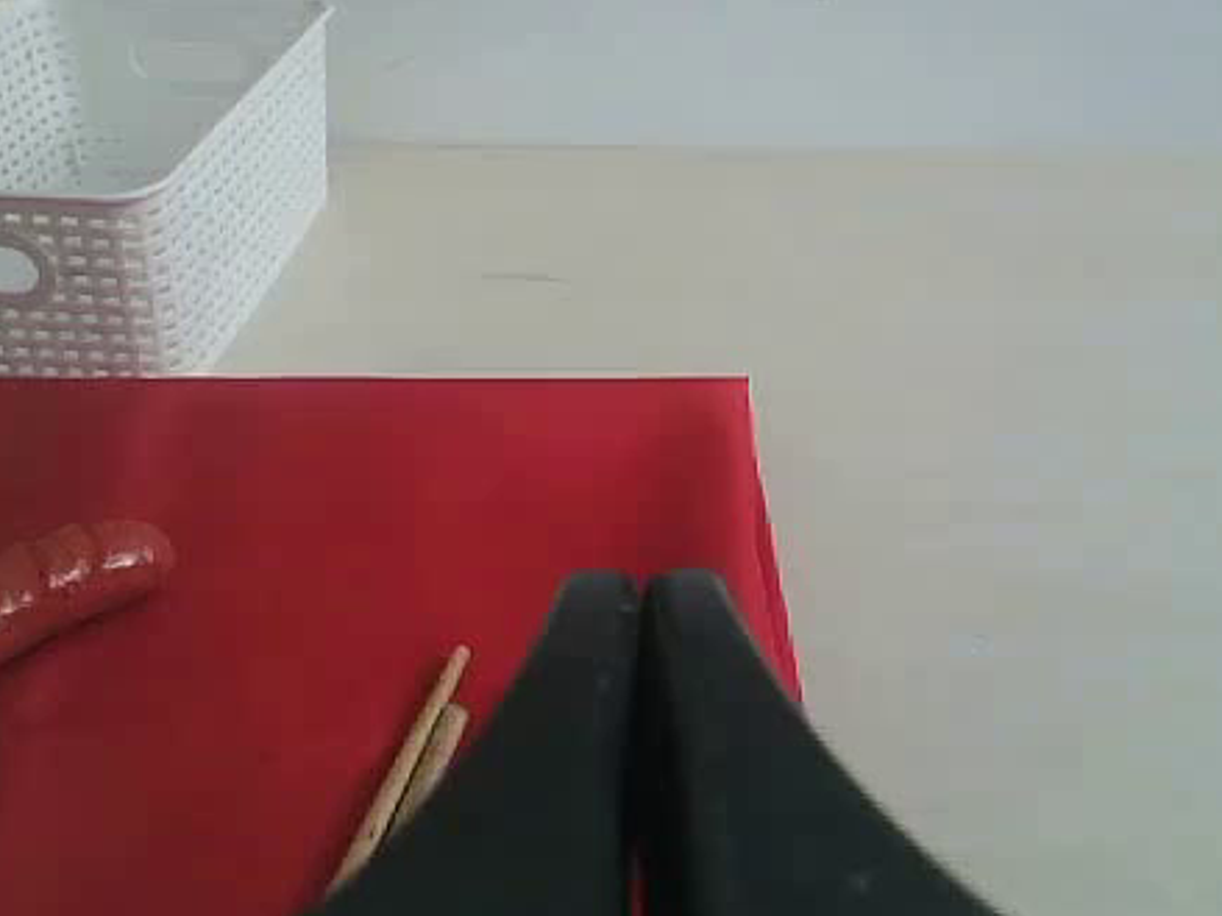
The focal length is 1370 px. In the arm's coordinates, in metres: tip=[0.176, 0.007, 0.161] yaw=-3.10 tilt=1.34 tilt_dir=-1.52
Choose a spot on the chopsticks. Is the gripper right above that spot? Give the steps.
Chopsticks: at (410, 750)
Going straight down, the gripper lands: below the picture
Gap right in the picture: about -0.057 m
Gap up in the picture: about 0.145 m
Picture right, in the arm's axes = (cos(yaw), sin(yaw)) = (cos(-3.10), sin(-3.10)) = (-0.999, -0.042)
Picture up, in the arm's axes = (-sin(yaw), cos(yaw)) = (0.042, -0.999)
Move = gap right * picture right + gap up * picture up = -0.057 * (-0.999, -0.042) + 0.145 * (0.042, -0.999) = (0.063, -0.142) m
Target = tip + move = (0.176, 0.007) + (0.063, -0.142) = (0.239, -0.135) m
Length of the move = sqrt(0.063^2 + (-0.142)^2) = 0.155 m
Lined up (within 0.02 m)? 0.155 >= 0.02, so no
